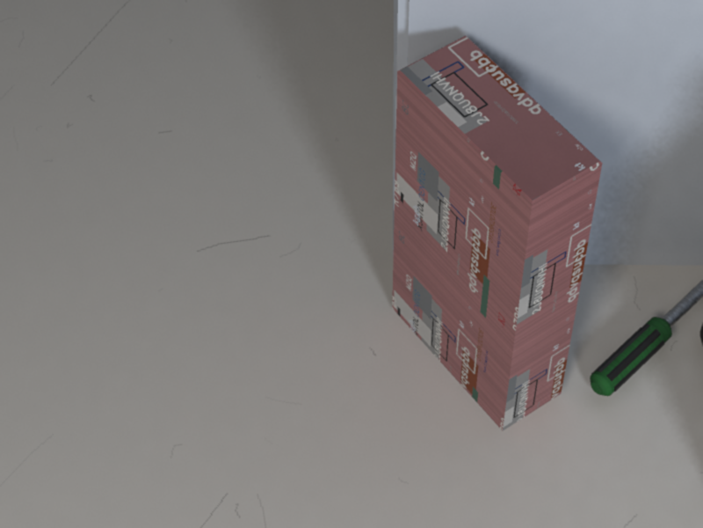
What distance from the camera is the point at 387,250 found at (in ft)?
2.752

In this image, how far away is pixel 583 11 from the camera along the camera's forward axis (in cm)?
69.0

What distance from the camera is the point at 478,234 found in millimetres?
687

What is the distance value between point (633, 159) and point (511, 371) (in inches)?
4.84

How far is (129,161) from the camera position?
0.878m

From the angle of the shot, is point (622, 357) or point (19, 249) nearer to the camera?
point (622, 357)

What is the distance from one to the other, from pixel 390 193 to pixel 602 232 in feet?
0.397

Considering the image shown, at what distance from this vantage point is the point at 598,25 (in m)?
0.696

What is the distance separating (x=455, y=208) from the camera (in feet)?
2.277

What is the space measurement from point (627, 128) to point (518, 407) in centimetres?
14.2

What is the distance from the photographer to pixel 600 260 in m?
0.830

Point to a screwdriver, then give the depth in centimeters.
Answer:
(641, 347), 78.3 centimeters

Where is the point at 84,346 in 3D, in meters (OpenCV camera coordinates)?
(-0.135, 0.042, 0.803)

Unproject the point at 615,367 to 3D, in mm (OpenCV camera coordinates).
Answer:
(129, 51, 776)

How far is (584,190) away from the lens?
65.2cm

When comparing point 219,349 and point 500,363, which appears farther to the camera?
point 219,349

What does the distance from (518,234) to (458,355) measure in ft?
0.429

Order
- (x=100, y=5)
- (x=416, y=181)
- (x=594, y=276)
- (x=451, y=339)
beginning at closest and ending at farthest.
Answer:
(x=416, y=181), (x=451, y=339), (x=594, y=276), (x=100, y=5)
